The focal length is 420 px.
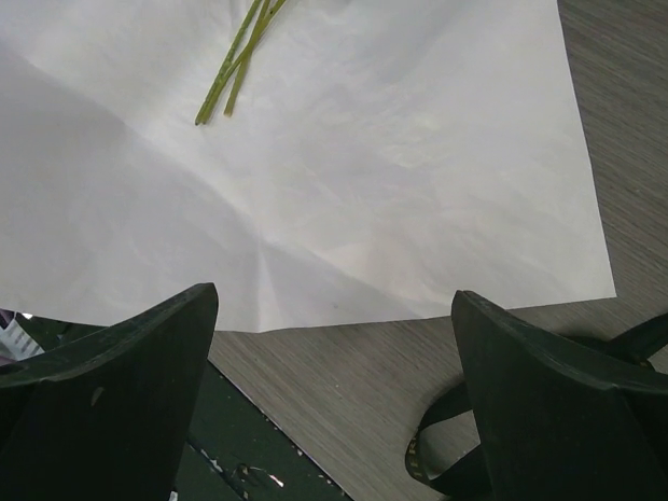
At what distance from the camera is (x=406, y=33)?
0.349 m

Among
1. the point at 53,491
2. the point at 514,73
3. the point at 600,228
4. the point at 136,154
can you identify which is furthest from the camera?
the point at 136,154

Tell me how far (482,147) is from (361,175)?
0.097 meters

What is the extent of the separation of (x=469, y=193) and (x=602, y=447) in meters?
0.276

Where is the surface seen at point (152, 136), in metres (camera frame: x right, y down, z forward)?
(-0.168, -0.106, 0.391)

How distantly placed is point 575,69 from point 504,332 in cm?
30.3

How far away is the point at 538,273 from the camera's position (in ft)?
1.007

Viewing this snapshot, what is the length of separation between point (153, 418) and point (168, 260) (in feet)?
0.955

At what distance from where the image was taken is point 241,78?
0.377m

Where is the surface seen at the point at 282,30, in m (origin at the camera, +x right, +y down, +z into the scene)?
(-0.045, -0.196, 0.374)

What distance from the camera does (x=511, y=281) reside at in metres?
0.310

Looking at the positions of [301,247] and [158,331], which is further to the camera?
[301,247]

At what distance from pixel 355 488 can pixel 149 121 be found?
0.364 m

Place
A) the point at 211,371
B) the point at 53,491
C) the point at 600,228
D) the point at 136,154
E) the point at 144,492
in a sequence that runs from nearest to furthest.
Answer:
1. the point at 53,491
2. the point at 144,492
3. the point at 600,228
4. the point at 211,371
5. the point at 136,154

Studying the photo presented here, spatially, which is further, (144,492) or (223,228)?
(223,228)

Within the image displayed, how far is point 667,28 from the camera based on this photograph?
0.307m

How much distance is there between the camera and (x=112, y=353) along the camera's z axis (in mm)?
86

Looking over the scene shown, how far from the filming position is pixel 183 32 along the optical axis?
396 mm

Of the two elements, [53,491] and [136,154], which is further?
[136,154]

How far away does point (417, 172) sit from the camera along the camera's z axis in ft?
1.095

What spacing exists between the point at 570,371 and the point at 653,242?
0.285 meters

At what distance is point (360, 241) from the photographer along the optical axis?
0.337 m

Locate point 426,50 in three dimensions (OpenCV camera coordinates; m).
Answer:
(0.076, -0.165, 0.344)
